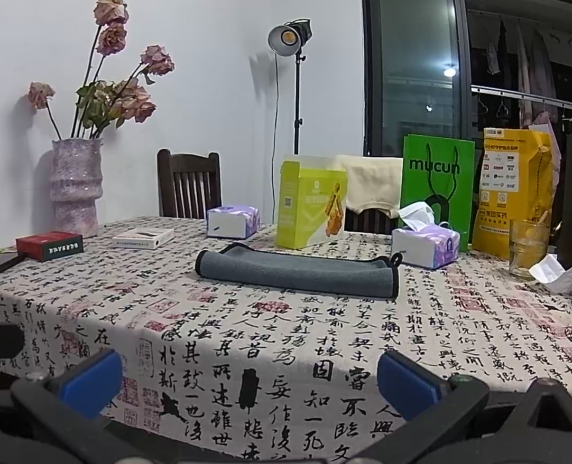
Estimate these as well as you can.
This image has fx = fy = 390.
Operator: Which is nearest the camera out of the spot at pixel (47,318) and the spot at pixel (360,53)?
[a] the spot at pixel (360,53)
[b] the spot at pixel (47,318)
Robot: [b] the spot at pixel (47,318)
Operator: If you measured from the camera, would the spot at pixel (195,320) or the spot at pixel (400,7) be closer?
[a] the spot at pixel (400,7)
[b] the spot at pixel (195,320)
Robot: [b] the spot at pixel (195,320)
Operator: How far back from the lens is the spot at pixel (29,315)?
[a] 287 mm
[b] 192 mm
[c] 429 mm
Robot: [c] 429 mm
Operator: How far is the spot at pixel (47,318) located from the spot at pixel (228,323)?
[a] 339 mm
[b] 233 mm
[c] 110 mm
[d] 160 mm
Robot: [b] 233 mm
